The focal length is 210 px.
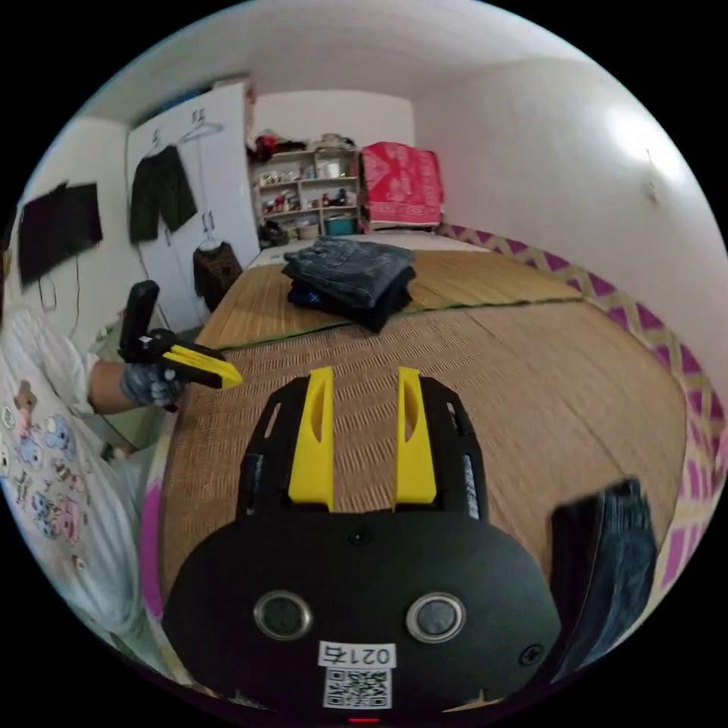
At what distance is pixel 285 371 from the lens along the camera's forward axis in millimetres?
479

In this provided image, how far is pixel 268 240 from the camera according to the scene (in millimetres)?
2001

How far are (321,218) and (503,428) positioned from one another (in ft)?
9.720

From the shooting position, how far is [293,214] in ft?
7.289

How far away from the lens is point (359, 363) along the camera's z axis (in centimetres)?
49.5

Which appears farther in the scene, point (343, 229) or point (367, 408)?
point (343, 229)

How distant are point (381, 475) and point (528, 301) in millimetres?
995

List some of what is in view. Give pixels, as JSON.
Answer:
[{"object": "white wardrobe", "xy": [201, 197]}]

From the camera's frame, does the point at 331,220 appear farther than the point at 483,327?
Yes

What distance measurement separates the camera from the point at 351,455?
0.328 m

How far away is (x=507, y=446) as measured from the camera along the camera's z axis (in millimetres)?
323

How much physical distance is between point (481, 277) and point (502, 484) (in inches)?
41.75

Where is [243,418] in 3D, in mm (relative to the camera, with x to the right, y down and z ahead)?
(-248, 97, 383)

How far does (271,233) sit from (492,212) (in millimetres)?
2351

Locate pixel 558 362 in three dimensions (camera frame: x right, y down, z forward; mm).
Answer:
(573, -24, 485)

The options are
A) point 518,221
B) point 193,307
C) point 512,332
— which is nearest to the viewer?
point 512,332

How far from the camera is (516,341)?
55.7cm

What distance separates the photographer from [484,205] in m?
1.639
